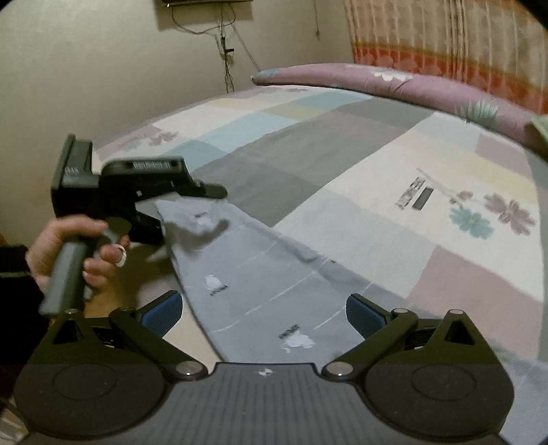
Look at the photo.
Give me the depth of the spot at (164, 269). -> 28.5 centimetres or so.
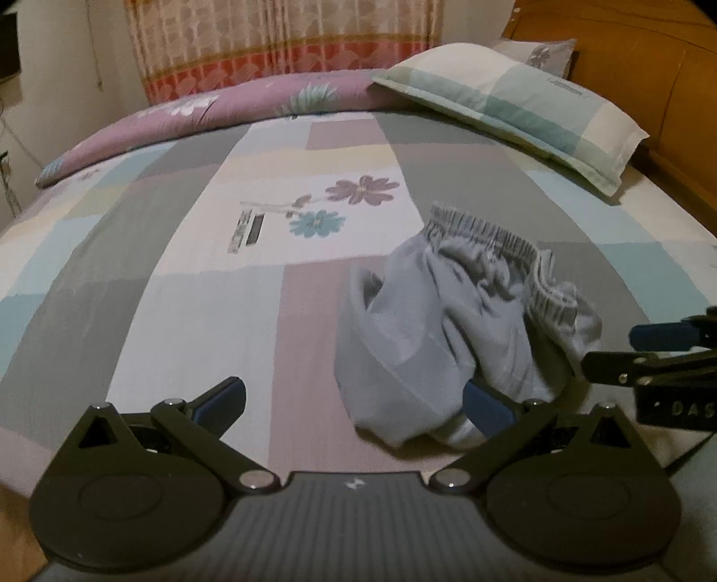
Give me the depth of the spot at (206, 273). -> 32.0 centimetres or so.
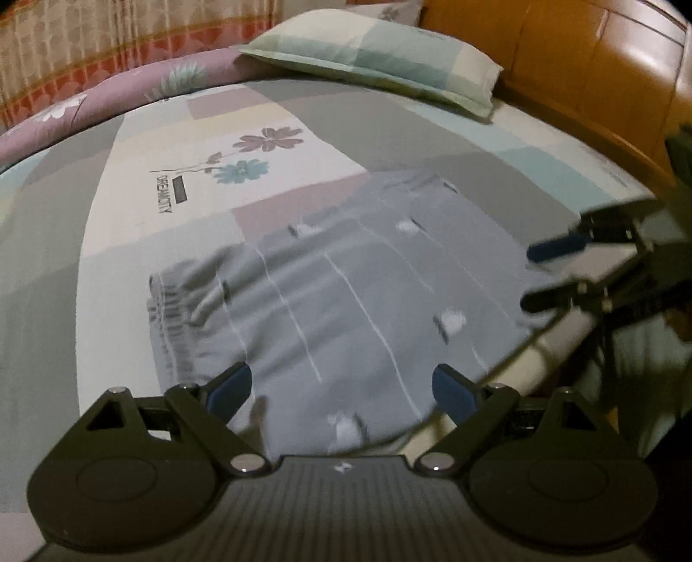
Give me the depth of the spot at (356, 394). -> 17.3 centimetres or so.
